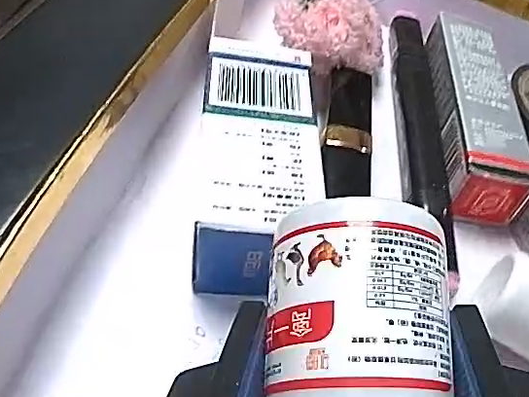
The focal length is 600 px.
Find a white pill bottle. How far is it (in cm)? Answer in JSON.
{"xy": [360, 389], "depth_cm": 9.1}
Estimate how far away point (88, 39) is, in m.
0.208
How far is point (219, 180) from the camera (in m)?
0.147
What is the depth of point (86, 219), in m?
0.150
